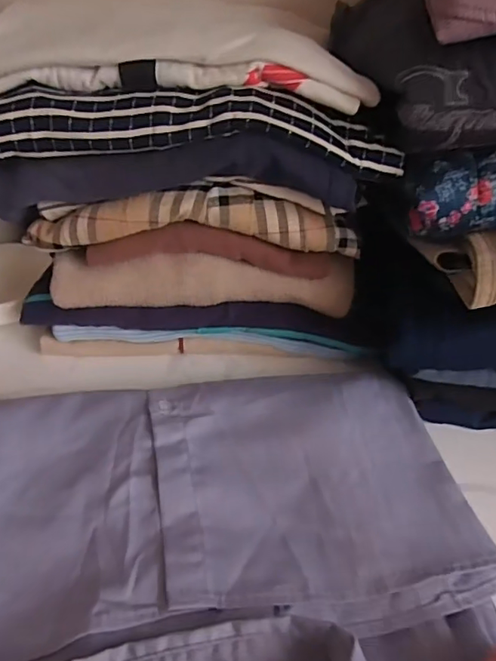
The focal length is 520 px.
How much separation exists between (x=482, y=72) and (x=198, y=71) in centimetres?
17.6

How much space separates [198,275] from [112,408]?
0.403ft

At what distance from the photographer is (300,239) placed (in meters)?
0.395

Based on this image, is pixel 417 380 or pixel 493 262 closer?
pixel 493 262

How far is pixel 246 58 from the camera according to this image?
342mm

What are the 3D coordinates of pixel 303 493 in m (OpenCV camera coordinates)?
(0.036, 0.107, 0.345)

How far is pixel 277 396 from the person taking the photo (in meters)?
0.402

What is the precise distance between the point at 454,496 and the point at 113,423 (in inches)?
9.39

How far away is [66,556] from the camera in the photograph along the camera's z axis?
0.304 m

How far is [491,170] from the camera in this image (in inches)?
13.39

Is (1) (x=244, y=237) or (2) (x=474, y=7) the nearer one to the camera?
(2) (x=474, y=7)

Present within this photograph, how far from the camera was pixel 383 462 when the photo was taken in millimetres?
361

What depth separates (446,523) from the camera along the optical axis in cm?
33.3

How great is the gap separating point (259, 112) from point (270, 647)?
1.017ft

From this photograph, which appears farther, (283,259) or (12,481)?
(283,259)

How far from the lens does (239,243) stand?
0.402m

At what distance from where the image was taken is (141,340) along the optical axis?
1.475 feet

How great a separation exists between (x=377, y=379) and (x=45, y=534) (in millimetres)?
265

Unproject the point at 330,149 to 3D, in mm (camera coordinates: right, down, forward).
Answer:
(55, -121, 352)

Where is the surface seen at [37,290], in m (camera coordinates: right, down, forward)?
(-0.186, -0.036, 0.454)

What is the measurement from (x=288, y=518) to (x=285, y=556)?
26 millimetres

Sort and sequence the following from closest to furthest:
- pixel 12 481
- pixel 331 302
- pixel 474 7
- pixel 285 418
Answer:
1. pixel 474 7
2. pixel 12 481
3. pixel 285 418
4. pixel 331 302

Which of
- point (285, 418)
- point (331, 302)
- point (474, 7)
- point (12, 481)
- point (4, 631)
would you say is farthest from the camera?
point (331, 302)
